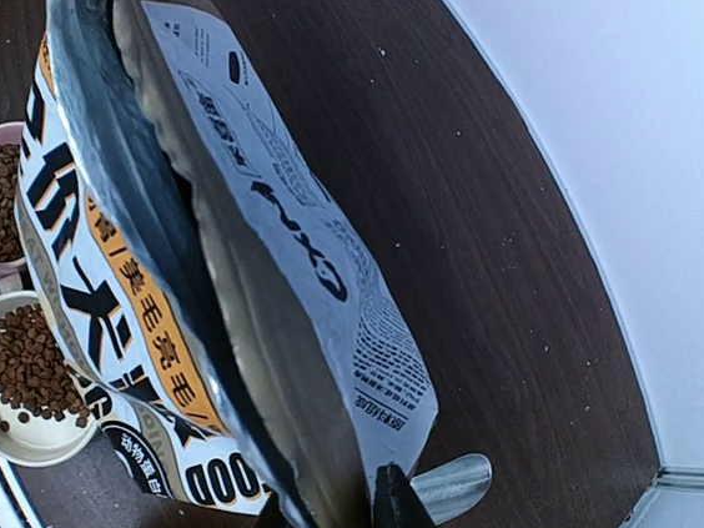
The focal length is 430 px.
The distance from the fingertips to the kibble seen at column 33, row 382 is 270 mm.
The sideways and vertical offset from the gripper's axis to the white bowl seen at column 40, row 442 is 226 mm left and 141 mm down.
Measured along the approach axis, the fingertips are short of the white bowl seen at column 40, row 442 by 104 mm.
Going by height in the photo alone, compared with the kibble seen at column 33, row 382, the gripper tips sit lower.
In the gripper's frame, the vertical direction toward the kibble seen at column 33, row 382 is down.
